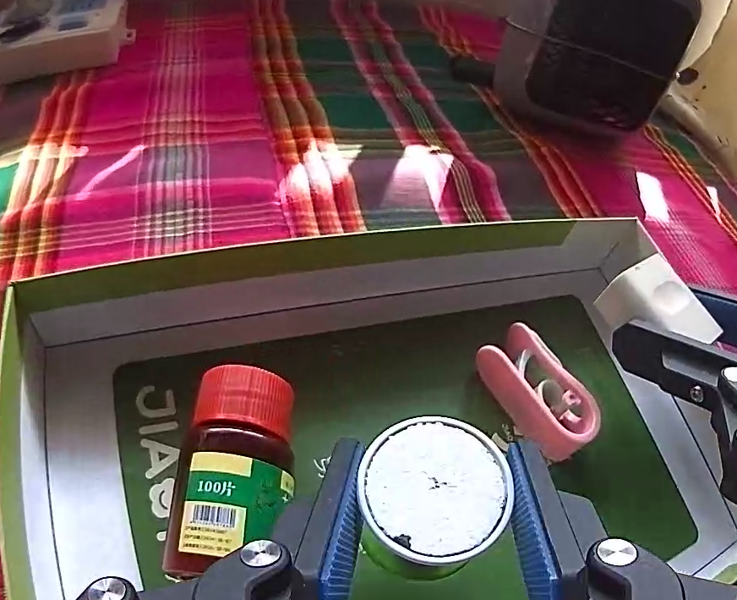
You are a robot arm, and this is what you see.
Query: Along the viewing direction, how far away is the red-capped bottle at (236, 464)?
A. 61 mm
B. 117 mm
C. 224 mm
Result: B.
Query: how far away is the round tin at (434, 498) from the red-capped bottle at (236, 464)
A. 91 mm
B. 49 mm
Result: B.
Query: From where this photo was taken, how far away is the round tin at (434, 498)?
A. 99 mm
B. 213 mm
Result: A.
